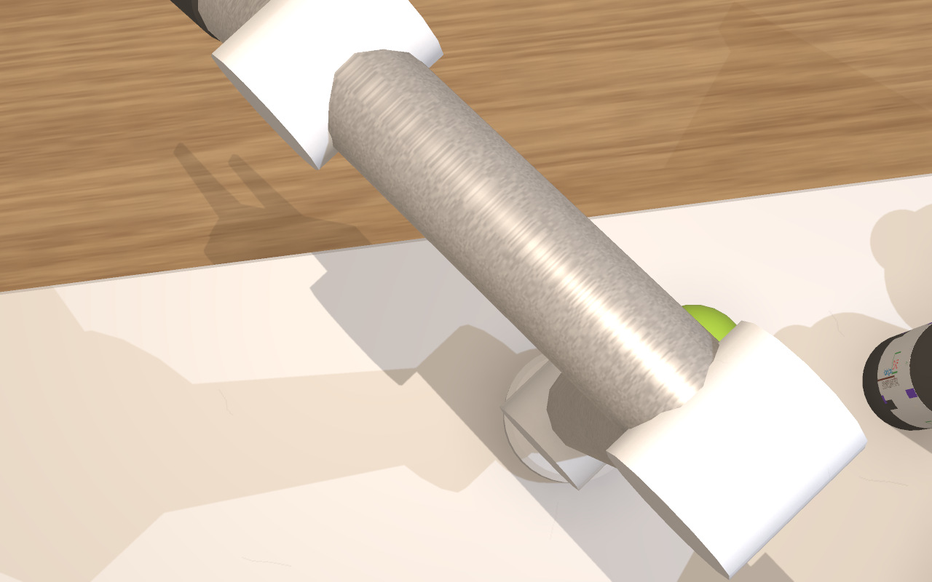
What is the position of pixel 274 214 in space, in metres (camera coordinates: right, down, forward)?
(-0.202, -0.081, 1.861)

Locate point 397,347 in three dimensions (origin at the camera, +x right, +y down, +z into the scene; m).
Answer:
(-0.042, 0.035, 1.089)

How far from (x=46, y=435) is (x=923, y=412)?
522 millimetres

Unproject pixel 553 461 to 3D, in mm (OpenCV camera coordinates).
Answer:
(46, 90, 935)

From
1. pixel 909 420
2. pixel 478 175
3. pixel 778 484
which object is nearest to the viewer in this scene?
pixel 778 484

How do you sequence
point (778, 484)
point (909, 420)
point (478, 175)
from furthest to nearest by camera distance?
1. point (909, 420)
2. point (478, 175)
3. point (778, 484)

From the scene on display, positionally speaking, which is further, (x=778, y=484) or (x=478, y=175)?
(x=478, y=175)

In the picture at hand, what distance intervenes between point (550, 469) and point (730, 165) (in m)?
0.888

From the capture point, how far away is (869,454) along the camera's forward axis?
1082mm

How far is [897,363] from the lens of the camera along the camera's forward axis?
100.1cm

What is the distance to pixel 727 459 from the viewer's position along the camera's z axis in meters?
0.588

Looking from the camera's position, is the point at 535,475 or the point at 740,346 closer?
the point at 740,346

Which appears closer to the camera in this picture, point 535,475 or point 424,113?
point 424,113

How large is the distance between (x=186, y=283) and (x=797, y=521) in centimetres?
40.3

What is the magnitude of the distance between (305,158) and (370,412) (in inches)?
16.03

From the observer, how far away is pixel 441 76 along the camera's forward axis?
1.879 metres

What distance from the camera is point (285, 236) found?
185.9 centimetres

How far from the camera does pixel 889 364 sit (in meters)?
1.020

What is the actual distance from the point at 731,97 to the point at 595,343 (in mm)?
1302

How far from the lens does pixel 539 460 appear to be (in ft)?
3.432

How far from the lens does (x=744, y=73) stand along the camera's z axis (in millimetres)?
1880

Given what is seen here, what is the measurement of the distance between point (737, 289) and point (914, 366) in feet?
0.515

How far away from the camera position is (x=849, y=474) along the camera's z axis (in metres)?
1.081
